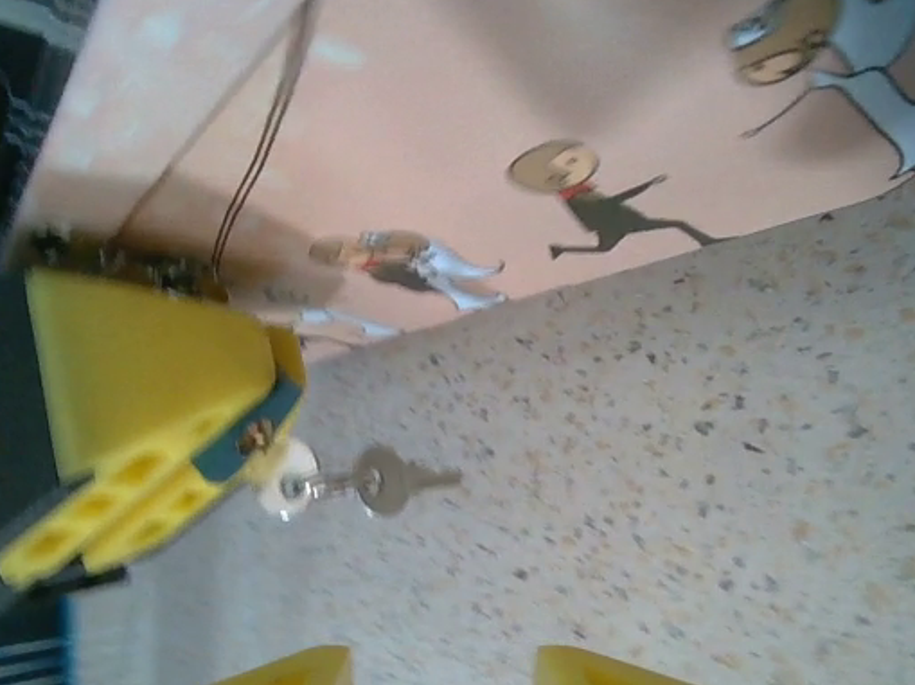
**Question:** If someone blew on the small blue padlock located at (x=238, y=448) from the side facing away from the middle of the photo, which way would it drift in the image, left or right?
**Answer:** right

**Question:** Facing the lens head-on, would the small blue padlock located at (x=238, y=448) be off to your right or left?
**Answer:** right

